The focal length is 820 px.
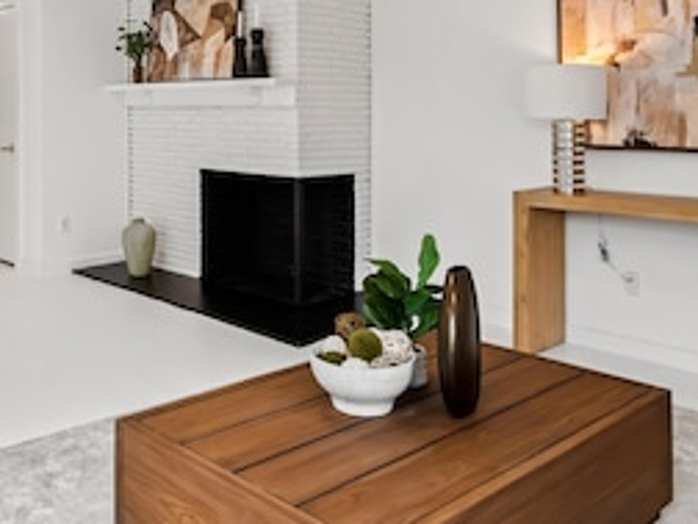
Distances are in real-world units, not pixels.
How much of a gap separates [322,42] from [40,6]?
237 cm

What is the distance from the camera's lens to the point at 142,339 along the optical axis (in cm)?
452

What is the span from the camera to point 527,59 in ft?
14.9

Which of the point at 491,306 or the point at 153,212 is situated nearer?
the point at 491,306

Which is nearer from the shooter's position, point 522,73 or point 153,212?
point 522,73

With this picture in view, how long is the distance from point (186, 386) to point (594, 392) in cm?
187

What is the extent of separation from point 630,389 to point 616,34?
2.20 m

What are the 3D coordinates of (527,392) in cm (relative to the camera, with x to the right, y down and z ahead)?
(51, 37, 262)

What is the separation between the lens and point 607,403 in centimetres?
257

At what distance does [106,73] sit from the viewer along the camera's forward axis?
6278mm

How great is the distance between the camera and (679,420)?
361 cm

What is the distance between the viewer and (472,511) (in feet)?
6.26

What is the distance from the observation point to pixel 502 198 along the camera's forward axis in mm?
4782

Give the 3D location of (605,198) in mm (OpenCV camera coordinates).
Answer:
(1200, -332, 4097)

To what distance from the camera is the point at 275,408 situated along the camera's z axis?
93.2 inches

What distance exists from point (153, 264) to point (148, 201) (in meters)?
0.52

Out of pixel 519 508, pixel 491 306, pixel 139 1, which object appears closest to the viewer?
pixel 519 508

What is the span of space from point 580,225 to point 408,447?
107 inches

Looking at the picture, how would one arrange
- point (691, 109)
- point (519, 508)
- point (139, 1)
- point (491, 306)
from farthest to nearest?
point (139, 1) > point (491, 306) > point (691, 109) > point (519, 508)

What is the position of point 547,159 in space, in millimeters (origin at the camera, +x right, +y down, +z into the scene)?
(1045, -578, 4552)

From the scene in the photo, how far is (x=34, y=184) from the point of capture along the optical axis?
6039 millimetres

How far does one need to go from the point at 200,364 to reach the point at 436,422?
203 centimetres
